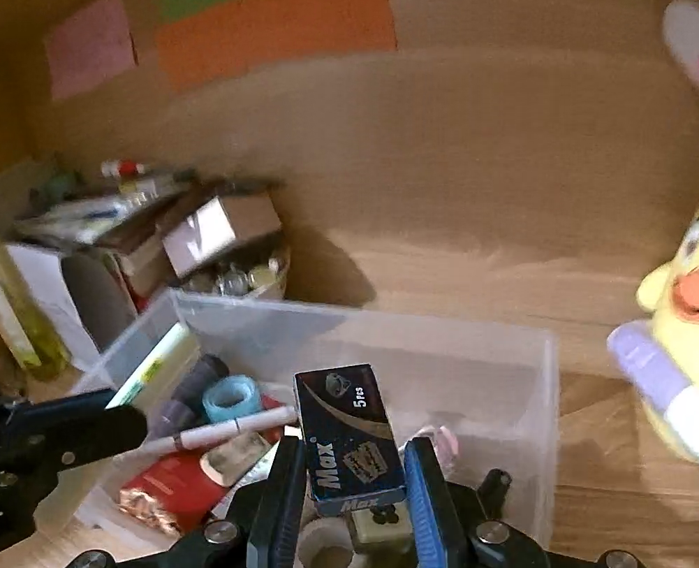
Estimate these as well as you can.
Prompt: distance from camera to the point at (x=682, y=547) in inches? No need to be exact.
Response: approximately 6 inches

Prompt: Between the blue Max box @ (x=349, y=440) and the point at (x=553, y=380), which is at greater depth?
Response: the point at (x=553, y=380)

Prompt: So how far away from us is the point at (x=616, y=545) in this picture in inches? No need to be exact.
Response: approximately 6 inches

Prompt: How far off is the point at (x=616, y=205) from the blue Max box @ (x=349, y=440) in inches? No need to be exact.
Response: approximately 10 inches

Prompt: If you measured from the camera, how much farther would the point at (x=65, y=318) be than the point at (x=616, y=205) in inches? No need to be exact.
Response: approximately 2 inches

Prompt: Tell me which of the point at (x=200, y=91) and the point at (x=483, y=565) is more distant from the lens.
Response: the point at (x=200, y=91)

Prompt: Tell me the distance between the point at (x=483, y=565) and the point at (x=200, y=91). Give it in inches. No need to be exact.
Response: approximately 15 inches

